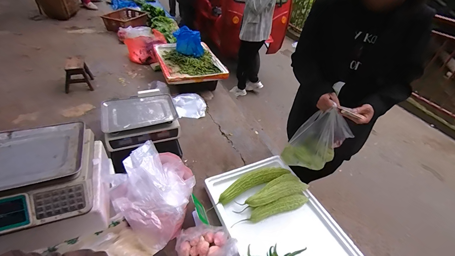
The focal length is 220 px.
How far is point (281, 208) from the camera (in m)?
0.96
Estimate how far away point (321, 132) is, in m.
0.81
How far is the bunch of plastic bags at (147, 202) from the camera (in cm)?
85.5
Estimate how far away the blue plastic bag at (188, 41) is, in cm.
168.7
